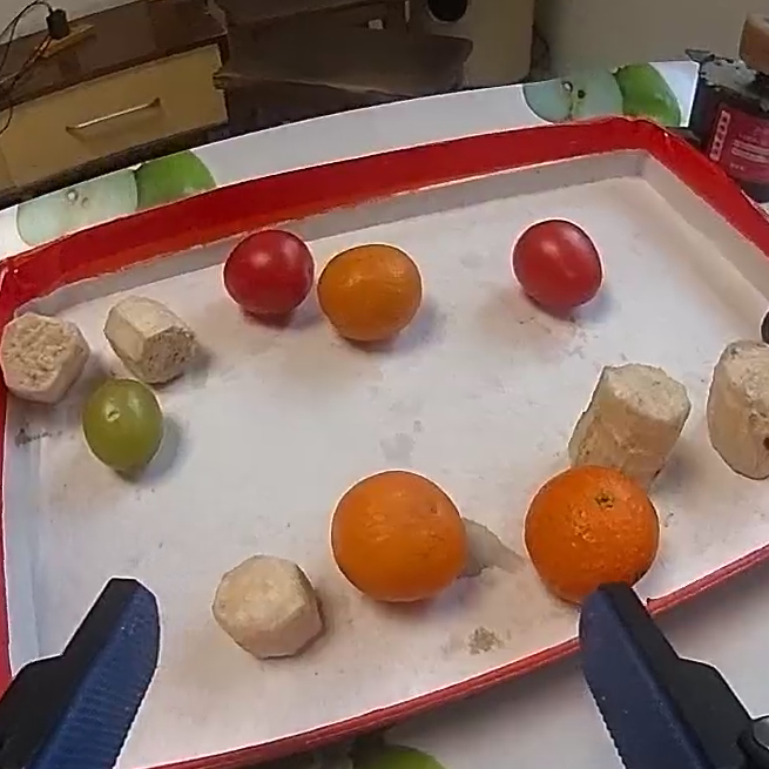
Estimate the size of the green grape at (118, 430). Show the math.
Real size ≈ 2.7 cm
Edge pixels: (96, 458), (151, 390)
Apparent size = √((151 - 96)² + (458 - 390)²) = 87 px
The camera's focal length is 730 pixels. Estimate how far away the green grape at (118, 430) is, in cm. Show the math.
Depth = focal length × real size / apparent size = 730 × 2.7 / 87 = 22.7 cm
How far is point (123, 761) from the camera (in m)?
0.164
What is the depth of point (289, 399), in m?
0.240
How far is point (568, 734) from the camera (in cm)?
16.6
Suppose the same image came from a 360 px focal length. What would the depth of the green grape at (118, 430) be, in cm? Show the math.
Depth = focal length × real size / apparent size = 360 × 2.7 / 87 = 11.2 cm
